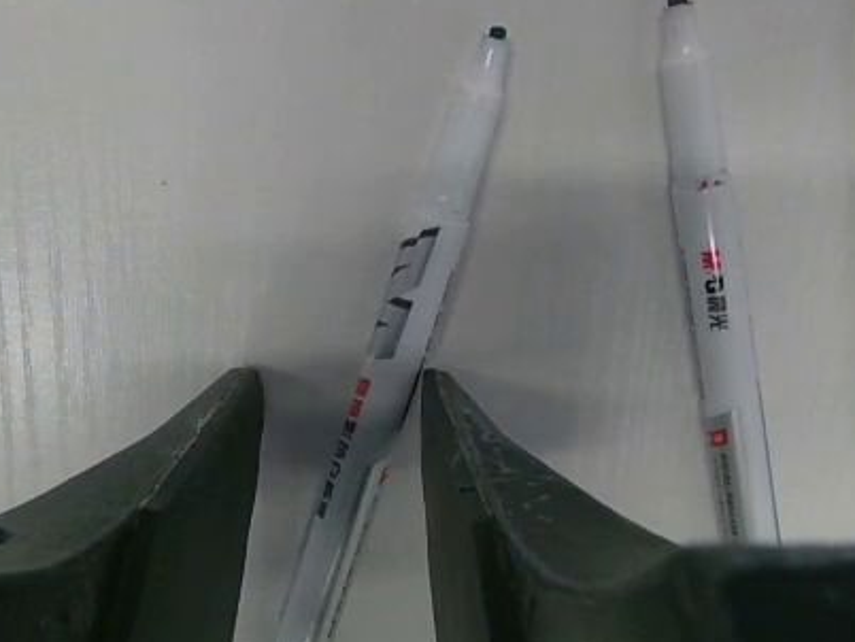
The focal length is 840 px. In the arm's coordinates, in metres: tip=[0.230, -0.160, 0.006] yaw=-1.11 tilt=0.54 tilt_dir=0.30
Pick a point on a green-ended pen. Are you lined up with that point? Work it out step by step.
Green-ended pen: pixel (386, 387)
Where the gripper would land: (378, 389)
Error right in the picture: about 0.001 m
Error up in the picture: about 0.000 m
Picture right, in the arm's axes = (cos(yaw), sin(yaw)) = (cos(-1.11), sin(-1.11)) = (0.445, -0.896)
Picture up, in the arm's axes = (-sin(yaw), cos(yaw)) = (0.896, 0.445)
Move = error right * picture right + error up * picture up = 0.001 * (0.445, -0.896) + 0.000 * (0.896, 0.445) = (0.000, -0.001) m
Target = tip + move = (0.230, -0.160) + (0.000, -0.001) = (0.230, -0.161) m
Distance to move = sqrt(0.000^2 + (-0.001)^2) = 0.001 m
Lined up (within 0.02 m)? 0.001 < 0.02, so yes
